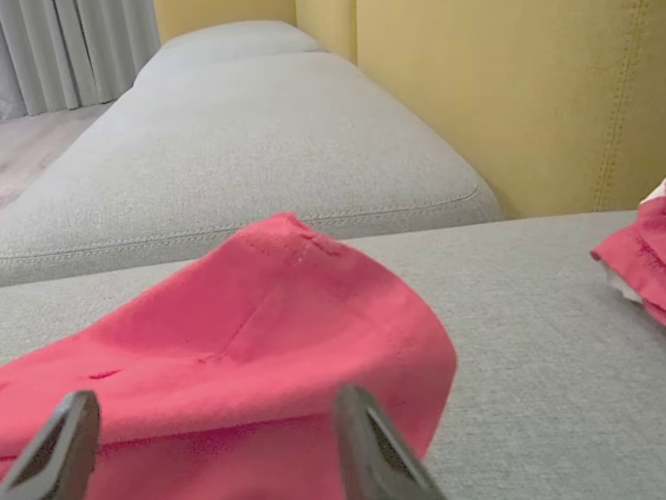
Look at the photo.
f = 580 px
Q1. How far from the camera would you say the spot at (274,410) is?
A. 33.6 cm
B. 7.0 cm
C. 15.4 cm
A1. C

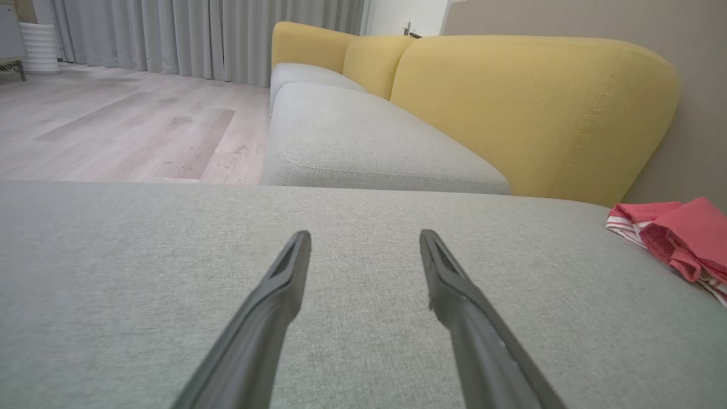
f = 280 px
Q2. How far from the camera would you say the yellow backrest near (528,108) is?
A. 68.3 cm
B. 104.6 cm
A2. A

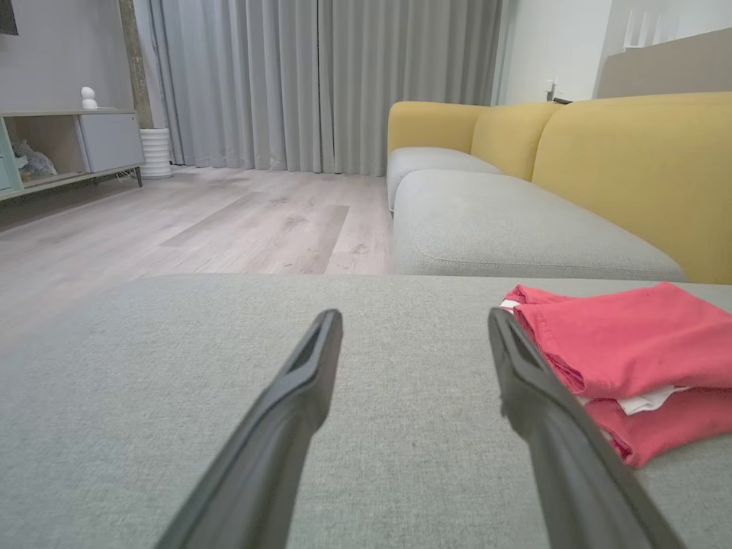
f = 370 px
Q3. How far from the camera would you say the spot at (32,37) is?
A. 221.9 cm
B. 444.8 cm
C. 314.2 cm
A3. A

